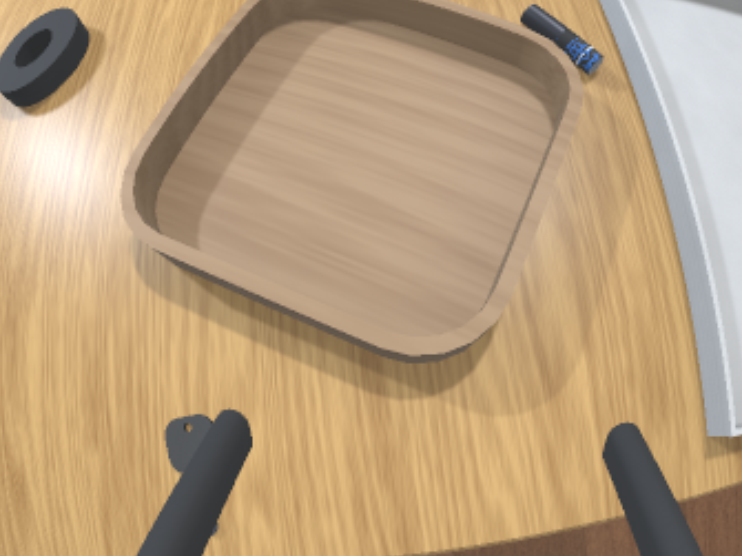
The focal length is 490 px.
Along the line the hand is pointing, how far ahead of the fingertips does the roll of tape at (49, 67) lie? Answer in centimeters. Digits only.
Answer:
16.8
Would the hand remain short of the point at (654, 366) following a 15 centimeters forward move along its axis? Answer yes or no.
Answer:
No
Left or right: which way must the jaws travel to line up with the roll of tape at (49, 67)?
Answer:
left
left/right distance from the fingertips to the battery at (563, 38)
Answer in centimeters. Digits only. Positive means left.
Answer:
-6.9
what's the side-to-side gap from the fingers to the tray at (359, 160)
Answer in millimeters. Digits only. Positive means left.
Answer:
+34
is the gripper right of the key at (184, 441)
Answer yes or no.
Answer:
Yes
